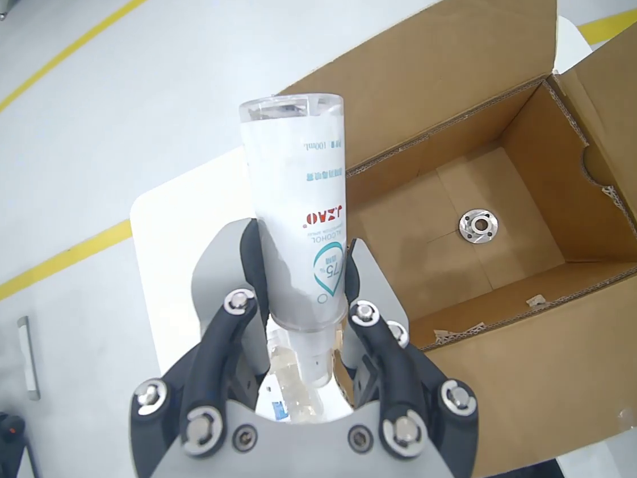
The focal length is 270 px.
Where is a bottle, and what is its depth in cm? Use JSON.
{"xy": [293, 183], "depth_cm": 9.7}
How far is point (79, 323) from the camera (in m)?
1.391
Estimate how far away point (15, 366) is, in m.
1.483
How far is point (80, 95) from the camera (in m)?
1.594
